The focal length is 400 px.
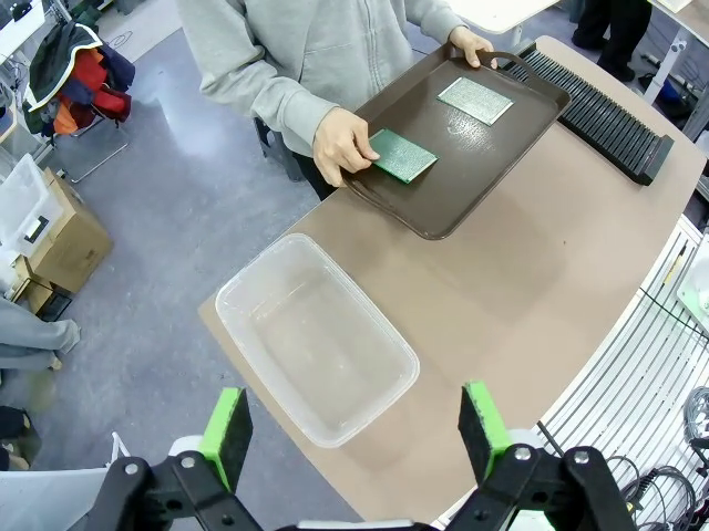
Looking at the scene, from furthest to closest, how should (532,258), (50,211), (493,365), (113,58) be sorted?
1. (113,58)
2. (50,211)
3. (532,258)
4. (493,365)

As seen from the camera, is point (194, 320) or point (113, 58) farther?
point (113, 58)

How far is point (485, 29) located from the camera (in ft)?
3.187

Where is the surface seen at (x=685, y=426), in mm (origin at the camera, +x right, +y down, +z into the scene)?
(783, 377, 660)

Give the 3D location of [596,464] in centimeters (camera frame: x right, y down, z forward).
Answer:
(6.0, 4.9, 7.9)

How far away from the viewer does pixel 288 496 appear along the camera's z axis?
1.391 meters

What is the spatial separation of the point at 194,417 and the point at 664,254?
178.1cm

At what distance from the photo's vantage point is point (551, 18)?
88.10 inches

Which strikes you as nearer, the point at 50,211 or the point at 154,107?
the point at 50,211

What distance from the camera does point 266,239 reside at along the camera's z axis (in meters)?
1.803

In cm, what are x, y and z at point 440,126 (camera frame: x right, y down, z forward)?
(14.2, -24.2, 64.0)

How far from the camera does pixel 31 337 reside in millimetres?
1396

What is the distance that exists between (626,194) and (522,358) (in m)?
0.457

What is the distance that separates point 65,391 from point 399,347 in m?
1.929

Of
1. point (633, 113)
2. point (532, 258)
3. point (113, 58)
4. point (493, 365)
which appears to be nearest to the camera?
point (493, 365)

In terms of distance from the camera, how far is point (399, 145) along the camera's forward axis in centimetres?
63.1

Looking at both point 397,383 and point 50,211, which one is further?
point 50,211

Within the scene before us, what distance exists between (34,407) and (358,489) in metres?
2.074

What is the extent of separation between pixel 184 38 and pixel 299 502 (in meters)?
3.100

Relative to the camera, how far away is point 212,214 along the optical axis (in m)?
1.888

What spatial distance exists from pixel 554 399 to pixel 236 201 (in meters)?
1.683

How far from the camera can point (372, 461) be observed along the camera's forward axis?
624 millimetres

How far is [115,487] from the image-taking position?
0.074 m
